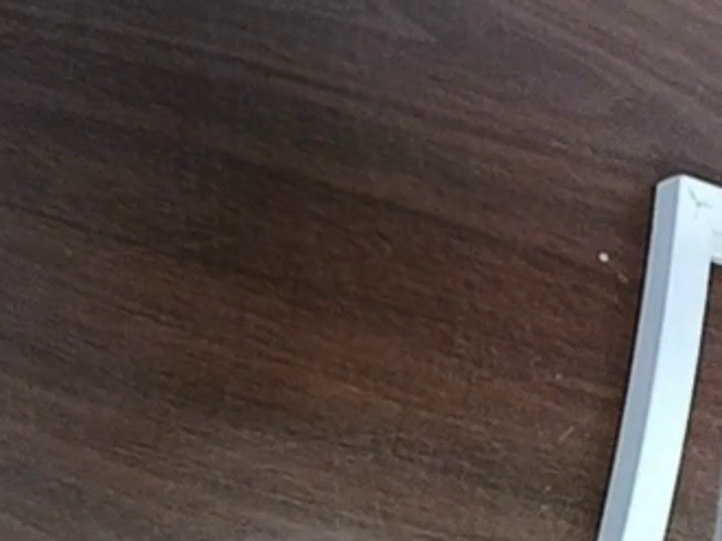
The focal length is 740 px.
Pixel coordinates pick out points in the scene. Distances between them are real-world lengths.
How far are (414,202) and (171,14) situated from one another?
9.4 centimetres

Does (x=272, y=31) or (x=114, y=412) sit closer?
(x=114, y=412)

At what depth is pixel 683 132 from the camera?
239 mm

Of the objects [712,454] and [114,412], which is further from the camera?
[712,454]

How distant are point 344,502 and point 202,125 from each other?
0.116 metres

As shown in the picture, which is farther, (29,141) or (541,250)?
(541,250)

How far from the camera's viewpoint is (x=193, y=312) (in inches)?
7.93

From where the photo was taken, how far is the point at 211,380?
0.656 feet

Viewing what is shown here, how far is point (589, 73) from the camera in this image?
234 mm

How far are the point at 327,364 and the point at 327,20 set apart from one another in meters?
0.104

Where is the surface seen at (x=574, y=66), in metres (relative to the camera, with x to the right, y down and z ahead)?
(0.071, -0.068, 0.233)

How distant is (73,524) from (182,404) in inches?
1.87

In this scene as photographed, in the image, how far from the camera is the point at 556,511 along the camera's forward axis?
215mm

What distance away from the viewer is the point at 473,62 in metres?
0.226

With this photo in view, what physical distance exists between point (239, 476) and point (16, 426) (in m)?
0.065

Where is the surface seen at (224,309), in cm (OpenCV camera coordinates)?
(-3.8, 1.1, 20.3)

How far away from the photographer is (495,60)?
228 millimetres

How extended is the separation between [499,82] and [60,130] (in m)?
0.136

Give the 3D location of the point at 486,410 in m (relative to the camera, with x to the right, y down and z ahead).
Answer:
(0.037, 0.042, 0.214)

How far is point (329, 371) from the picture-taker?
0.678 feet

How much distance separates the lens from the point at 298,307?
0.679 ft
